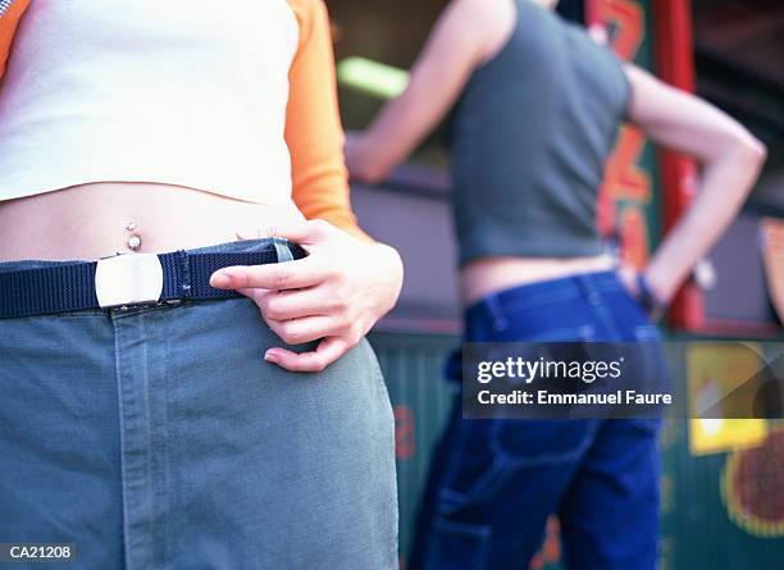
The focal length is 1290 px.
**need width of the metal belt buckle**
I'd estimate 53 mm.

